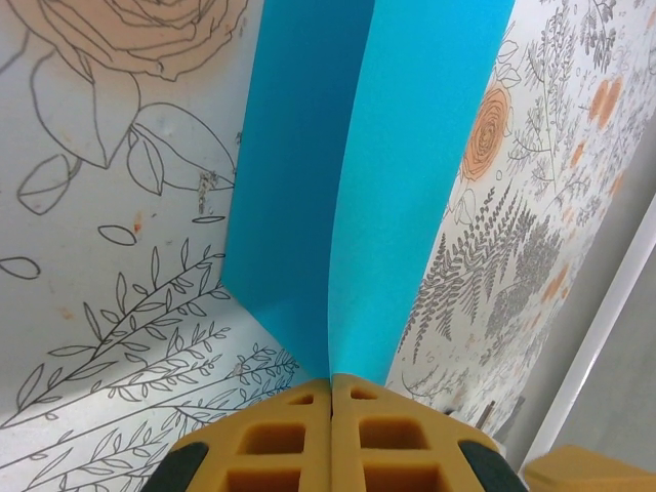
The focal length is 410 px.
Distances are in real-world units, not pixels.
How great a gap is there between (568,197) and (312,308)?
1.050 feet

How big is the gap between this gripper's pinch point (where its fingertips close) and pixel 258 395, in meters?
0.04

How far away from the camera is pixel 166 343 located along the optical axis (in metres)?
0.09

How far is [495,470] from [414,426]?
16 mm

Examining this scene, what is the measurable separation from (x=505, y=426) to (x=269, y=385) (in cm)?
65.7

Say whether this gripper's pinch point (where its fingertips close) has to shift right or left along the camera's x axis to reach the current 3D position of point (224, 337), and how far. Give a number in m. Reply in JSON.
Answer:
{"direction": "left", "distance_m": 0.028}

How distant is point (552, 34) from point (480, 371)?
0.26 metres

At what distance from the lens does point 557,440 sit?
0.66m

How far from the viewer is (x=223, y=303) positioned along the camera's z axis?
0.10 m

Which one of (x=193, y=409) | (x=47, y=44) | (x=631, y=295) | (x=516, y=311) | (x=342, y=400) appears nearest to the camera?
(x=47, y=44)

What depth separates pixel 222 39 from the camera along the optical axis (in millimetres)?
75

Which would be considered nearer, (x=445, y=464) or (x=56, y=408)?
(x=445, y=464)

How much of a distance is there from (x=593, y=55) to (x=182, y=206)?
0.27 meters

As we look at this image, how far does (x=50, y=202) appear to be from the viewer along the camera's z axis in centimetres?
6.5

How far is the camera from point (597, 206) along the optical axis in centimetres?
45.5

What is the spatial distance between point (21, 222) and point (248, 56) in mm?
50

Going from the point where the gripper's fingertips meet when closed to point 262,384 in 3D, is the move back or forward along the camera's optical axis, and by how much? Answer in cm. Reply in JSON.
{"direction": "forward", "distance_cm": 3.2}

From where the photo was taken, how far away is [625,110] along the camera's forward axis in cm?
36.4

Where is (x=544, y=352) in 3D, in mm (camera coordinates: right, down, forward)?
(360, 173, 652)

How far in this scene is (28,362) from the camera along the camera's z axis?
2.82 inches

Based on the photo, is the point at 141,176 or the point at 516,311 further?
the point at 516,311

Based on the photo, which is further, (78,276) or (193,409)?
(193,409)

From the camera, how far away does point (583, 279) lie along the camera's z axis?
1.985ft

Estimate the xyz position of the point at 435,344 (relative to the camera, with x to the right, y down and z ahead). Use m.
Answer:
(0.064, 0.056, 0.230)

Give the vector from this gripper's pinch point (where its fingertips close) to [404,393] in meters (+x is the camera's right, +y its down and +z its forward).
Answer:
(0.043, 0.047, 0.130)

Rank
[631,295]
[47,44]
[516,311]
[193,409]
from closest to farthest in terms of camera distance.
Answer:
[47,44], [193,409], [516,311], [631,295]

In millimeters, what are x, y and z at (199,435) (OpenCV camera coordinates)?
(-21, 31, 66)
